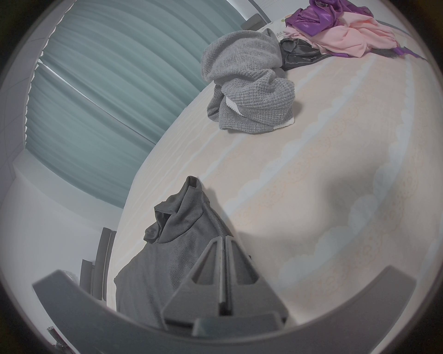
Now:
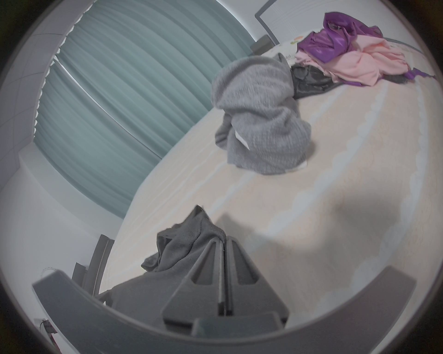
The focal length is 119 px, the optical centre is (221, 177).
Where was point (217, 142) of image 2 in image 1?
[210, 115]
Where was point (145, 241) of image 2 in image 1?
[145, 219]
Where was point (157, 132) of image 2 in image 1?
[150, 117]
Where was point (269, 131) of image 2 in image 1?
[255, 89]
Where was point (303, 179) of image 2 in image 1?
[290, 133]
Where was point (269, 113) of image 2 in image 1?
[255, 75]
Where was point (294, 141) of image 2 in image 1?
[278, 96]
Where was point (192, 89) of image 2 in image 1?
[183, 71]
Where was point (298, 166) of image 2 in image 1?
[286, 122]
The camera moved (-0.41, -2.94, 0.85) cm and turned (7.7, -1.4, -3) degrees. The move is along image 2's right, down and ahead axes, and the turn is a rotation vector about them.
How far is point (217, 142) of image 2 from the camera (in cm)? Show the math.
Match in image 1: (210, 115)
Lens distortion: small
With the camera's turn undone = (210, 115) rotated by (-7.7, 1.4, 3) degrees = (216, 134)
Parallax in y = 134 - 142 = -8 px, too small to triangulate
Estimated depth ~ 26.8 cm
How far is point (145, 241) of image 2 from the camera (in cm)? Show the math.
Match in image 1: (145, 219)
Lens distortion: too large to triangulate
Estimated depth ~ 25.5 cm
